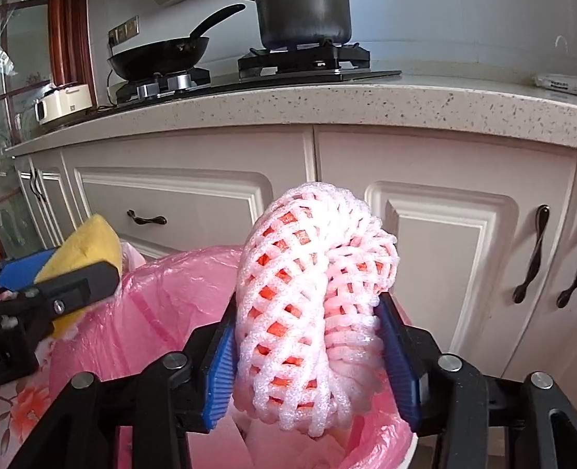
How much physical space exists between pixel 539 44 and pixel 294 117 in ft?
2.447

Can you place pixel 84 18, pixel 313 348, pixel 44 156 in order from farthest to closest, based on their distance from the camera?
pixel 84 18 > pixel 44 156 > pixel 313 348

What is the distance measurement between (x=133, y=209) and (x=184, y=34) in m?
0.797

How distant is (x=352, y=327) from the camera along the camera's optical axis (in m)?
0.109

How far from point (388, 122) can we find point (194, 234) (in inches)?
15.30

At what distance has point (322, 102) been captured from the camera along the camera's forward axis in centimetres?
29.6

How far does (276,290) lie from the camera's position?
10.5cm

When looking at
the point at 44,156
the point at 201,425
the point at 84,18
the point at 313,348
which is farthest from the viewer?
the point at 84,18

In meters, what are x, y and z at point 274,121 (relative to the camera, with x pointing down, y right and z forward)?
(-0.122, -0.016, 0.333)

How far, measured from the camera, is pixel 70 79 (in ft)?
4.346

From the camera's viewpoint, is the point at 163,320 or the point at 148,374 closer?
the point at 148,374

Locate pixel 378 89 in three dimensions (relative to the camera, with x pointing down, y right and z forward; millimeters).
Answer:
(-133, 81, 264)

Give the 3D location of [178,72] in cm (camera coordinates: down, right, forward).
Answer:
(-43.9, -30.9, 76.5)

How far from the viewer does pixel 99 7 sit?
1.131 metres

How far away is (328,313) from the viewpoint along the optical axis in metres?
0.112

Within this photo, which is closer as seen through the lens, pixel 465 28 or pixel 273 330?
pixel 273 330

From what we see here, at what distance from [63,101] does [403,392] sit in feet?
5.213

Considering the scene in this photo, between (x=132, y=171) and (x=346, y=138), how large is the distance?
0.430m

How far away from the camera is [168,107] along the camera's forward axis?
39.6 cm

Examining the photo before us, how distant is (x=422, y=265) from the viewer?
1.189ft

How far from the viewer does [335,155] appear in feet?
1.144

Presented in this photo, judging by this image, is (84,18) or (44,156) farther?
(84,18)

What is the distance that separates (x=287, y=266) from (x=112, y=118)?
52.0cm
